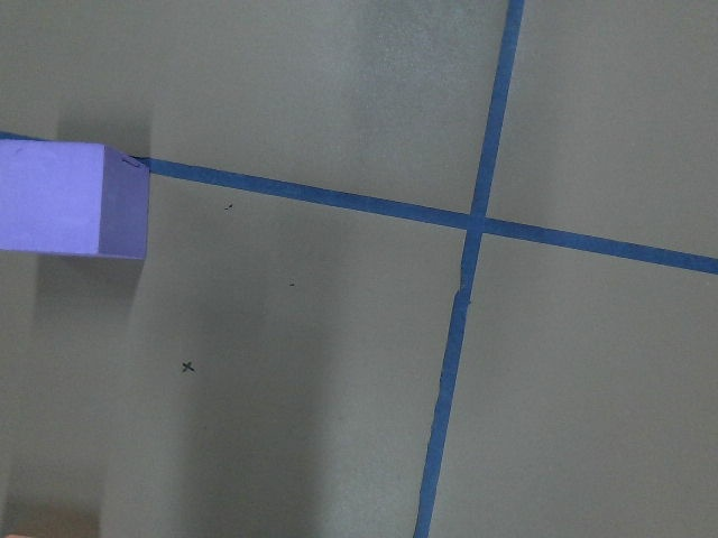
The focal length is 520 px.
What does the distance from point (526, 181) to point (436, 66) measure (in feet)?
0.308

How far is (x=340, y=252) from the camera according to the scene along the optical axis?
333 mm

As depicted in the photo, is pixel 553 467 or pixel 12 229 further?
pixel 553 467

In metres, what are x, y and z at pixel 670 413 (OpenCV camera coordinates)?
(0.198, 0.093, 0.330)

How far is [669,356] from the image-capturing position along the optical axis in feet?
1.085

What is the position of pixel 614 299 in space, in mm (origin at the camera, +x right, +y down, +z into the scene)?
(162, 21, 331)

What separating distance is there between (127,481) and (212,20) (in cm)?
30.1

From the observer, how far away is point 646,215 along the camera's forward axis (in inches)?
13.09

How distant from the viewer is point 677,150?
13.13 inches

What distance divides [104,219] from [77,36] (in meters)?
0.146

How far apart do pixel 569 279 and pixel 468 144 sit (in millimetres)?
108

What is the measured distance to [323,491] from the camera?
1.079ft

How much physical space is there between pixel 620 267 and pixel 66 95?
37.4 cm

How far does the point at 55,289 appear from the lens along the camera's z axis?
33.3cm

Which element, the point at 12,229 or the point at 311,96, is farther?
the point at 311,96

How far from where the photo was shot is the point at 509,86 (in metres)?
0.335

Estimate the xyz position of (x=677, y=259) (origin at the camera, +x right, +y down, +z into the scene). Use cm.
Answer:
(20.2, -0.5, 33.1)

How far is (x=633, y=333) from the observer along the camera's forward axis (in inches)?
13.03

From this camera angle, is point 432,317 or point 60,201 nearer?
point 60,201

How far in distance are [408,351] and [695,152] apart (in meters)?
0.225

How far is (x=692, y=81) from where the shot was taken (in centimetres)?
33.5
